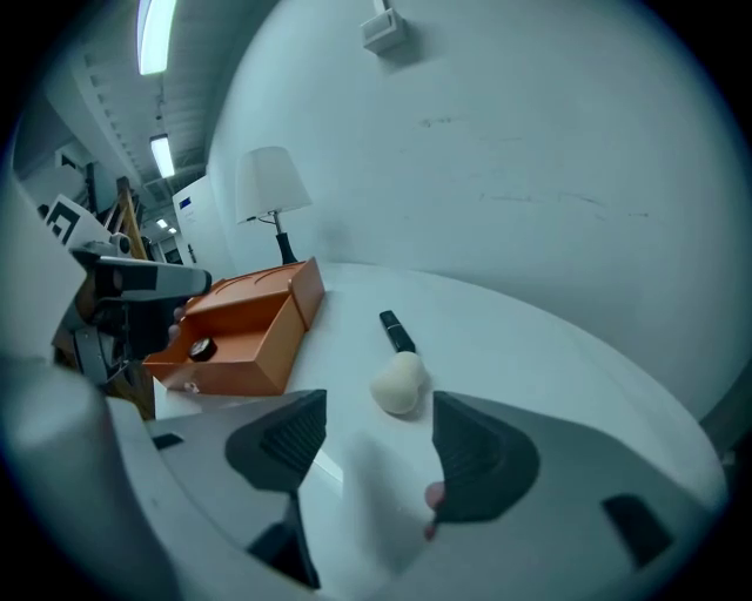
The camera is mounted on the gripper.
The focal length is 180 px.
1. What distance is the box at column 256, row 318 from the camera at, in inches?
9.9 inches
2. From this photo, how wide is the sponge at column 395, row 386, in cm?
3.4 centimetres
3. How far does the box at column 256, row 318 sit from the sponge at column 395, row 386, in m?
0.244 metres
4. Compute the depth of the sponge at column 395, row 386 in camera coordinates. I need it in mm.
126 millimetres
